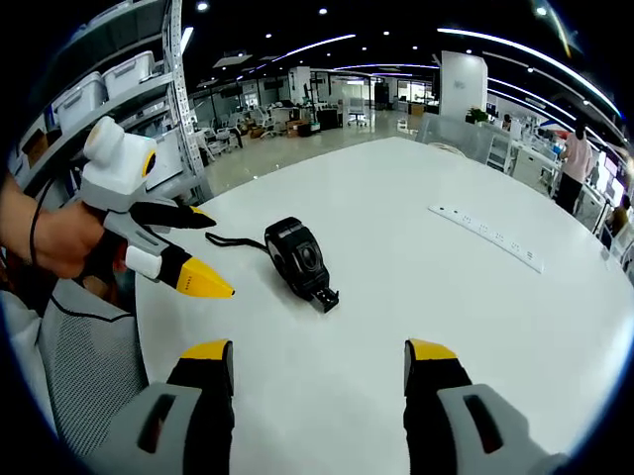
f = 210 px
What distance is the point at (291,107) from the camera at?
4.484 meters

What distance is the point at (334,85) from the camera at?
4.676 meters

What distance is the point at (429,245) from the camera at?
0.322 meters

